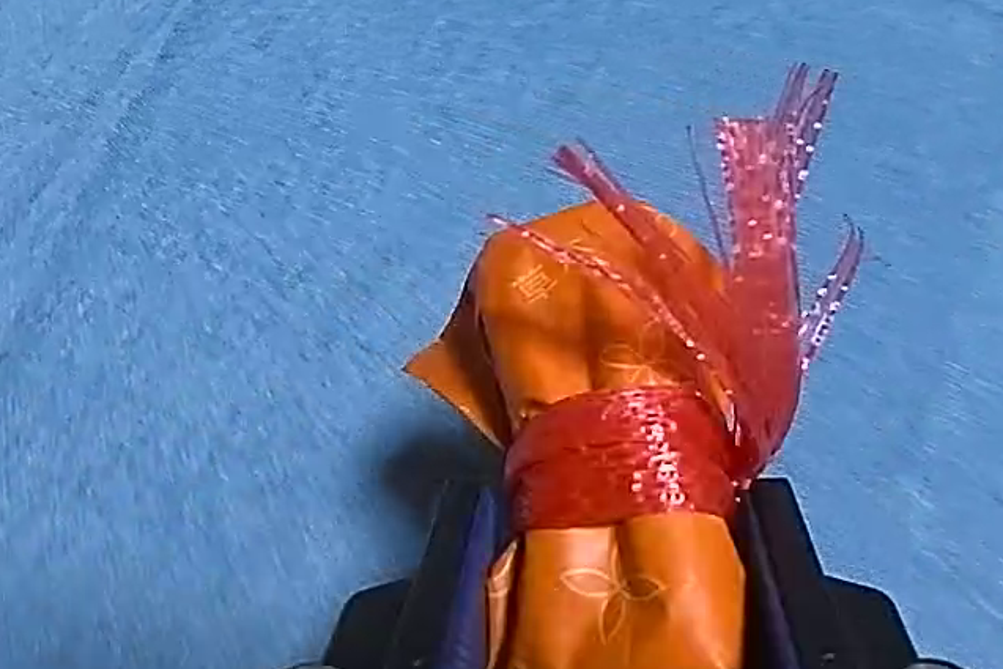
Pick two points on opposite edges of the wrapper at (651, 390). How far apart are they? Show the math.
Actual span ≈ 4.8 cm
Opposite edges: (439, 337), (789, 425)
Apparent span = √((789 − 439)² + (425 − 337)²) = 361 px
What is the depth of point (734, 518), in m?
0.11
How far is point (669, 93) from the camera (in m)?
0.24
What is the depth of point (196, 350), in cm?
19.4
